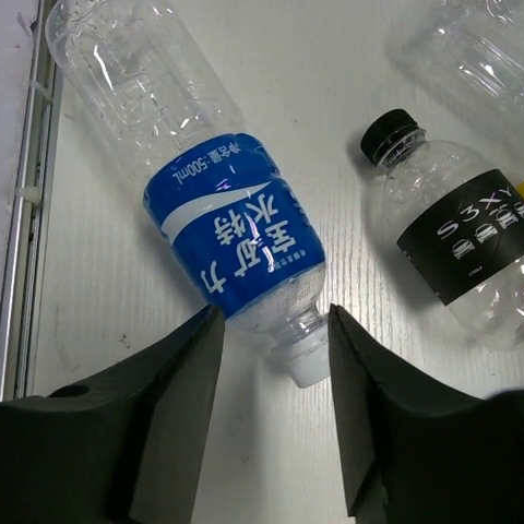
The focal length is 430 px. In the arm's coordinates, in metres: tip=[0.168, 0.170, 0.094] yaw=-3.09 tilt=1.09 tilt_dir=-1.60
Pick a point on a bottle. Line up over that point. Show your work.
Bottle: at (233, 223)
Spot straight below the gripper: (265, 323)
Offset right in the picture ≈ -0.015 m
Offset up in the picture ≈ 0.040 m
Picture right, in the arm's axes = (cos(yaw), sin(yaw)) = (cos(-3.09), sin(-3.09)) = (-0.999, -0.052)
Picture up, in the arm's axes = (-sin(yaw), cos(yaw)) = (0.052, -0.999)
Move = offset right * picture right + offset up * picture up = -0.015 * (-0.999, -0.052) + 0.040 * (0.052, -0.999) = (0.017, -0.039) m
New position = tip + move = (0.168, 0.170) + (0.017, -0.039) = (0.185, 0.131) m
Distance to move = sqrt(0.017^2 + (-0.039)^2) = 0.043 m
Already lined up (within 0.02 m)? 0.043 >= 0.02, so no
